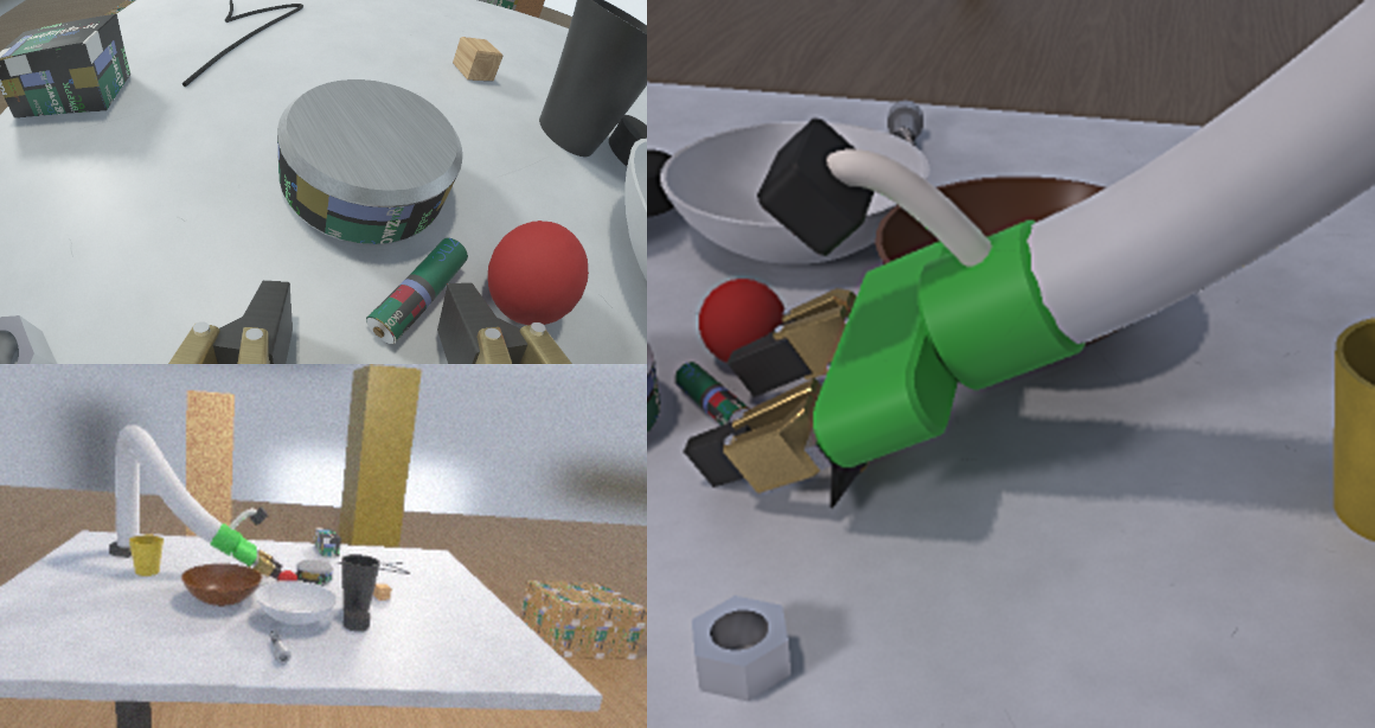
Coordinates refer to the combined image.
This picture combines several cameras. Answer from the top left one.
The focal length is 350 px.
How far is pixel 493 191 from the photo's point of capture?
175 millimetres

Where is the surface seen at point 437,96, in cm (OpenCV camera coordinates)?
(8.3, -6.2, 23.6)

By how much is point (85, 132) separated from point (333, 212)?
6.81 inches

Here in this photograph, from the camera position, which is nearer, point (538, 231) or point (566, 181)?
point (538, 231)

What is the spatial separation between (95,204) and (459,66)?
11.05 inches

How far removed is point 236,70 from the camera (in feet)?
0.79

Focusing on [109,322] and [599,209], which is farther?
[599,209]

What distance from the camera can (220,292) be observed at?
129mm

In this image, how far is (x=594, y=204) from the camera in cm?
17.3

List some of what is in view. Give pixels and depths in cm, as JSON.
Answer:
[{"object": "nut", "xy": [5, 349], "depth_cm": 8.8}, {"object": "ball", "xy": [538, 273], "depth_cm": 10.0}, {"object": "cube", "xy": [477, 60], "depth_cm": 24.3}, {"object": "cup", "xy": [599, 73], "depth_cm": 15.8}, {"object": "battery", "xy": [417, 291], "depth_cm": 11.9}, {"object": "can", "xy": [367, 161], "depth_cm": 13.4}]

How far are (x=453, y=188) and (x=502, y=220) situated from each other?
0.03 m

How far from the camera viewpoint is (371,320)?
116 millimetres

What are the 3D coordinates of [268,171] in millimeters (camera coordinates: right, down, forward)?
(-28, -5, 175)

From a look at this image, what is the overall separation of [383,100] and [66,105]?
8.43 inches

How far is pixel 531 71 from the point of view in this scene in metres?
0.29

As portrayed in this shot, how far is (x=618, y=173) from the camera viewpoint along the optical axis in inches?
7.70

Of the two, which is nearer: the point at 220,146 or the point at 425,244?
the point at 425,244

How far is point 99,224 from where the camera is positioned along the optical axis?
0.470ft
